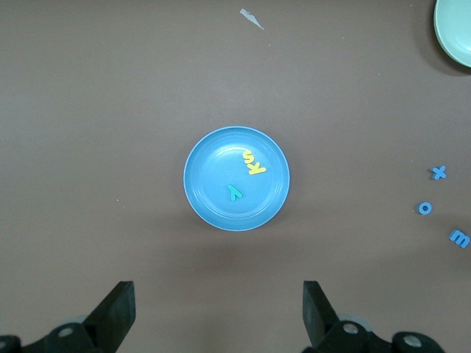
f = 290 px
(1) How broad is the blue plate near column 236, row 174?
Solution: 7.7 in
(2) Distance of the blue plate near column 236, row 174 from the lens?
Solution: 21.3 in
